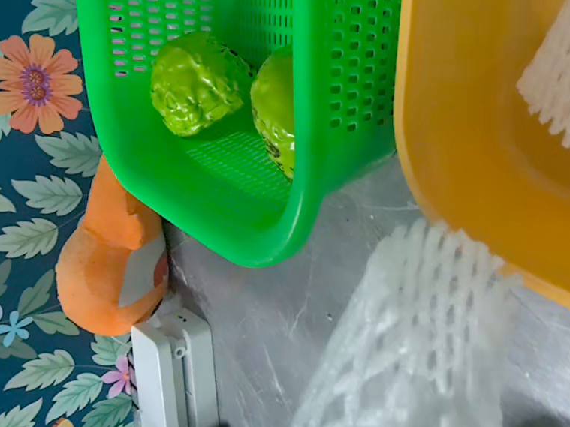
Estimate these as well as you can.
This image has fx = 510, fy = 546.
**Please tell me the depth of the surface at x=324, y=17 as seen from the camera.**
0.190 metres

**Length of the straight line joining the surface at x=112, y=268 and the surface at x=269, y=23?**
0.309 metres

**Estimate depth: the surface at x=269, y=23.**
0.370 metres

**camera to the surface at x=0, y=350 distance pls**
0.718 metres

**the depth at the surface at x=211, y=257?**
0.536 metres

